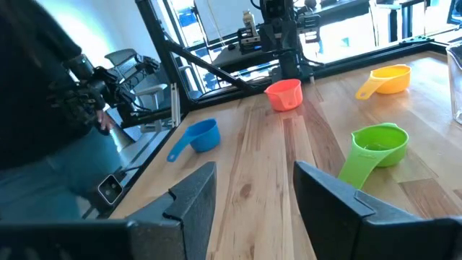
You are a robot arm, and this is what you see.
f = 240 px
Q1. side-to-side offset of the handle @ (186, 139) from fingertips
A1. Left: 11.5 cm.

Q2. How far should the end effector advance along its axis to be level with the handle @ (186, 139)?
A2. 35.7 cm.

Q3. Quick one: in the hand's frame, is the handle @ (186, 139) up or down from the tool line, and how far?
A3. Down: 13.5 cm.

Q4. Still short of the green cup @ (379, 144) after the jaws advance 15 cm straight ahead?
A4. Yes.

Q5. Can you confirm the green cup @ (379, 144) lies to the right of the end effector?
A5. Yes.

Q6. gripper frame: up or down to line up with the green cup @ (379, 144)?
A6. Down.

